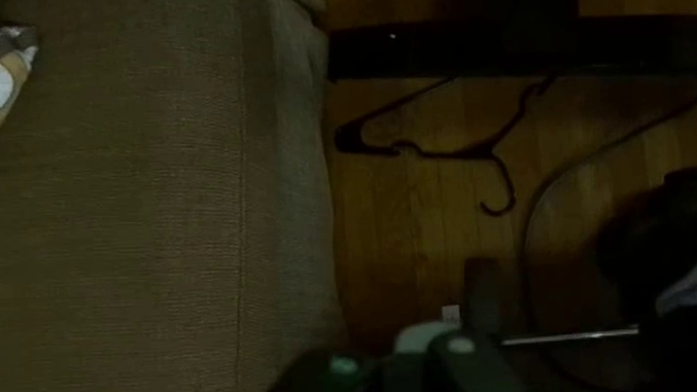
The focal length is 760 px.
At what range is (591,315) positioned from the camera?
1087 millimetres

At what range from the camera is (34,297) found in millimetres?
774

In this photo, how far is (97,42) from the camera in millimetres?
815

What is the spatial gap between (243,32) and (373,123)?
42.6 centimetres

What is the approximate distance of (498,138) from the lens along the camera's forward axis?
45.97 inches

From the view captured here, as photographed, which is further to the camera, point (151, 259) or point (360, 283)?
point (360, 283)

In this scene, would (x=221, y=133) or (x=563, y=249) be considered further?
(x=563, y=249)

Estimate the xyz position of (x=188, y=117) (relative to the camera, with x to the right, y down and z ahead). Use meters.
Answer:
(-0.153, -0.076, 0.778)

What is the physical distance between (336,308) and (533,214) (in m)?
0.33

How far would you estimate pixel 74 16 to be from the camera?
83.3 cm

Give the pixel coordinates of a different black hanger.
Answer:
(453, 153)

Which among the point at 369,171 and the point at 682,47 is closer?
the point at 682,47

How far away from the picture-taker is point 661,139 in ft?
3.62

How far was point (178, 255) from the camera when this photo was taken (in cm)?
75.1

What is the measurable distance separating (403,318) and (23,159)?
58.3cm

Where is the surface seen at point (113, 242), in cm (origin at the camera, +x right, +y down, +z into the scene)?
(-21.9, 4.5, 76.2)

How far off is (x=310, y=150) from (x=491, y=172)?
0.953 feet

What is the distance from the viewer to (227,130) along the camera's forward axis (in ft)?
2.60
